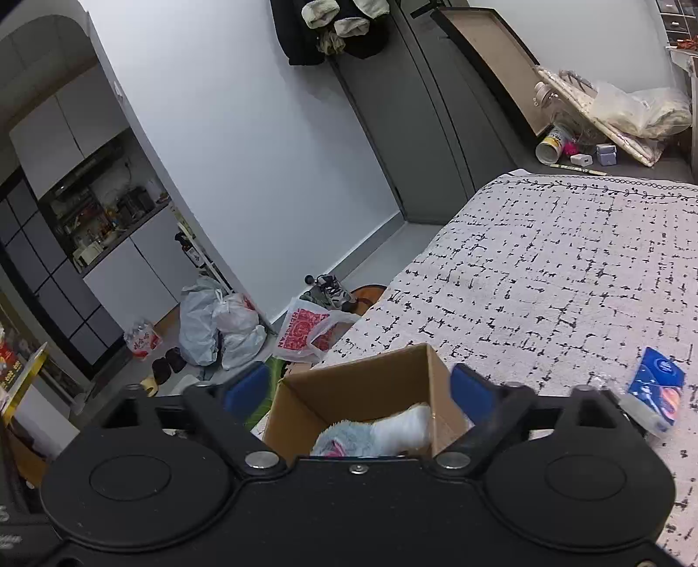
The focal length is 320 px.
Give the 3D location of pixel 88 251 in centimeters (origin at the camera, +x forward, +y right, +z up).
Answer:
(174.4, -194.6, 26.0)

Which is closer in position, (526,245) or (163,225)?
(526,245)

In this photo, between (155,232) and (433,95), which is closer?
(433,95)

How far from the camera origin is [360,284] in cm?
146.6

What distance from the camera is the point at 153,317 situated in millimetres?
2089

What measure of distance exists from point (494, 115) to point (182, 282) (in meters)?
2.29

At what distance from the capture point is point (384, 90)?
124.3cm

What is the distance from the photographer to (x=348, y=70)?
127.4 cm

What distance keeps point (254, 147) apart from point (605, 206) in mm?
1222

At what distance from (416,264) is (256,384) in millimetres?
410

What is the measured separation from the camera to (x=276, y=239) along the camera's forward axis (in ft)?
4.40

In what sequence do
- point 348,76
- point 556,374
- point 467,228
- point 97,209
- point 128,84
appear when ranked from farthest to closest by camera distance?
1. point 97,209
2. point 348,76
3. point 128,84
4. point 467,228
5. point 556,374

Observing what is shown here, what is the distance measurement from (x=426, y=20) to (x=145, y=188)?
230.5 cm

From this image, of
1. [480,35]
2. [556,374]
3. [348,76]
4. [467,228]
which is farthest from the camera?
[348,76]

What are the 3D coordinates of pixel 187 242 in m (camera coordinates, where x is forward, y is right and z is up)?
(1.402, -0.818, 0.219)

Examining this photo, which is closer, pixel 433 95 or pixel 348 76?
pixel 433 95

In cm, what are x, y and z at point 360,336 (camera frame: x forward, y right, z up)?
(43.6, 0.3, -6.5)

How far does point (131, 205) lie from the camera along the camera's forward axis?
6.651 feet

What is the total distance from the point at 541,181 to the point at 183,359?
1.72m

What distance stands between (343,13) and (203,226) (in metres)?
0.95

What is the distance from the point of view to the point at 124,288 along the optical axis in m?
1.91

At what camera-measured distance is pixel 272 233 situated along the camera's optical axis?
1322 mm

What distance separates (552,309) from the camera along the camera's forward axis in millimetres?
315
